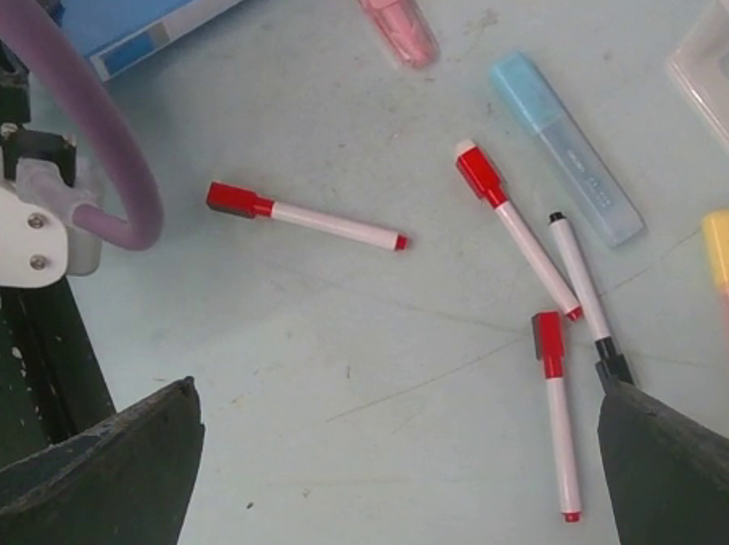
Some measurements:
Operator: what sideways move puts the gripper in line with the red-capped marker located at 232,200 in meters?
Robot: left: 0.09
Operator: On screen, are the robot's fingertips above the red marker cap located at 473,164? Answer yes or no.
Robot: No.
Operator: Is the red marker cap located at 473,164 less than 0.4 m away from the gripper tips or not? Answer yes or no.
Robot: Yes.
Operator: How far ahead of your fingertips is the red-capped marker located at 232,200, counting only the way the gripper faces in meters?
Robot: 0.19
